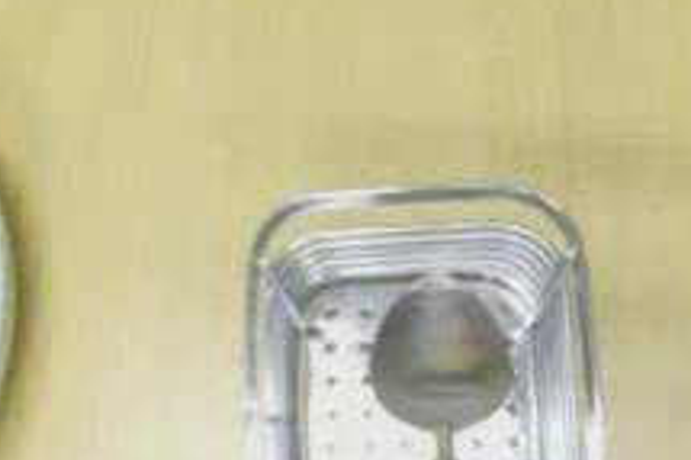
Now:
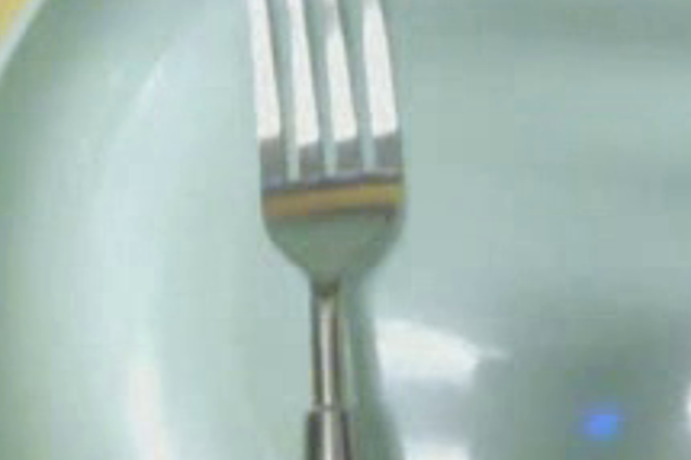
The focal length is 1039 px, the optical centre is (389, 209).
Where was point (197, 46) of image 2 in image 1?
out of view
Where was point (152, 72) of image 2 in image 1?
out of view
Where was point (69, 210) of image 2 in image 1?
out of view
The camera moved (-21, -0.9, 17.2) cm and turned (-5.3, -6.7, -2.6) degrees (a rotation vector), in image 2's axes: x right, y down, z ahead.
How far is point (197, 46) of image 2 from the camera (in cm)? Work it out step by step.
Match in image 1: out of view, so can't triangulate
Depth by eye ~ 18.5 cm
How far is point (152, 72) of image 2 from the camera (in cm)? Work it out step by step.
Match in image 1: out of view, so can't triangulate
Depth by eye ~ 18.3 cm
